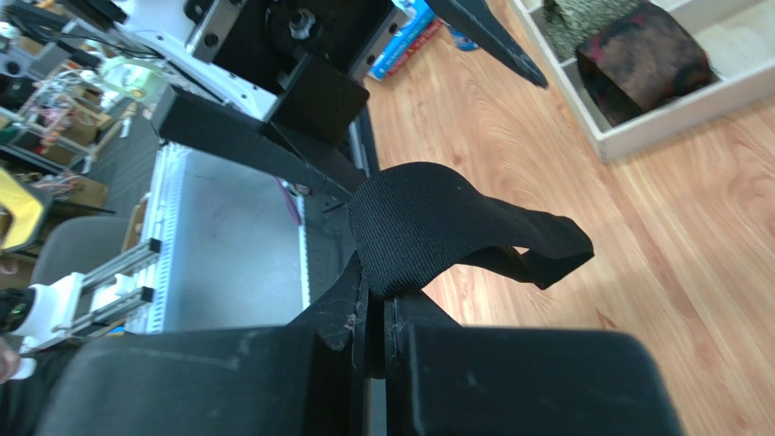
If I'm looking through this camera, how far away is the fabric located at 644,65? about 358 mm
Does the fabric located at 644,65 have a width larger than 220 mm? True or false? false
